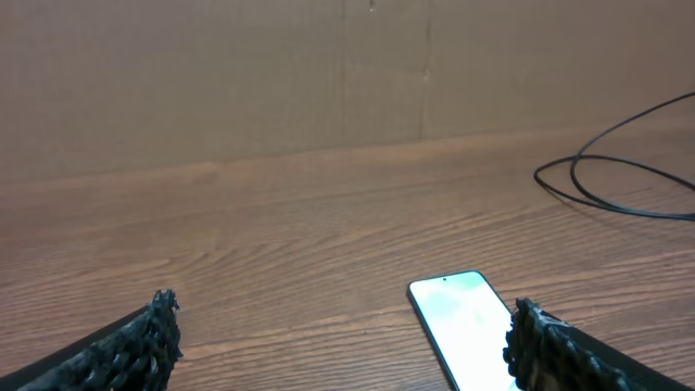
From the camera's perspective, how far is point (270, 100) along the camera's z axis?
57.4cm

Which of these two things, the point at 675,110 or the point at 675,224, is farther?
the point at 675,110

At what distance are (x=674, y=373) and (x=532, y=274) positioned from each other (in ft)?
0.391

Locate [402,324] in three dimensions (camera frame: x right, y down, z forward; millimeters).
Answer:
(46, 109, 299)

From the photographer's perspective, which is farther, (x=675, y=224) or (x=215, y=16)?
(x=215, y=16)

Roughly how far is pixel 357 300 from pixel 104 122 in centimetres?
48.3

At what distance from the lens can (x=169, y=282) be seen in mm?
346

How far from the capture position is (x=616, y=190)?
0.487m

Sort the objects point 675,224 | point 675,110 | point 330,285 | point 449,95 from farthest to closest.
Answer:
1. point 675,110
2. point 449,95
3. point 675,224
4. point 330,285

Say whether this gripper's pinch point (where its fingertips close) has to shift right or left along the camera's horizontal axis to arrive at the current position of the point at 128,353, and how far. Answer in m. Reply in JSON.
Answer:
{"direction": "left", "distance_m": 0.046}

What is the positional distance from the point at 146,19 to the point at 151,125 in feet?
0.501

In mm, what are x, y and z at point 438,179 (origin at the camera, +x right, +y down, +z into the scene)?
(133, -24, 522)

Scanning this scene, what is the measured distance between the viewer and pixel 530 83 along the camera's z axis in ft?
2.160

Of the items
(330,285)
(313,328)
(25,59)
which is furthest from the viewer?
(25,59)

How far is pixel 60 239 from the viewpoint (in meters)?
0.413

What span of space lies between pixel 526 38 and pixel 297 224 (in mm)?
524

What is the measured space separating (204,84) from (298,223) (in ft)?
0.925

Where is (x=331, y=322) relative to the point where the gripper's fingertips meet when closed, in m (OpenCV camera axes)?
(-0.013, 0.074, 0.206)

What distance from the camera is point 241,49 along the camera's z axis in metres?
0.531

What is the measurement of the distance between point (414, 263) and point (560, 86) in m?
0.542

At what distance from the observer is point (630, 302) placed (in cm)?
31.4

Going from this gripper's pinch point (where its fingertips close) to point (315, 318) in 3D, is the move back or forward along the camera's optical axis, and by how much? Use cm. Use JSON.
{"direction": "forward", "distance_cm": 21.0}

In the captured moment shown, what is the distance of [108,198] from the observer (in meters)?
0.496

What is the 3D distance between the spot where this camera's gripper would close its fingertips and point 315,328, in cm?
21.7

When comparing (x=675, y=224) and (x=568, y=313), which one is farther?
(x=675, y=224)

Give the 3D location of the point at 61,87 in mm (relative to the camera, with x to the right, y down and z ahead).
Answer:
(-413, -156, 502)

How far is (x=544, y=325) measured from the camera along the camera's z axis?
0.081 meters
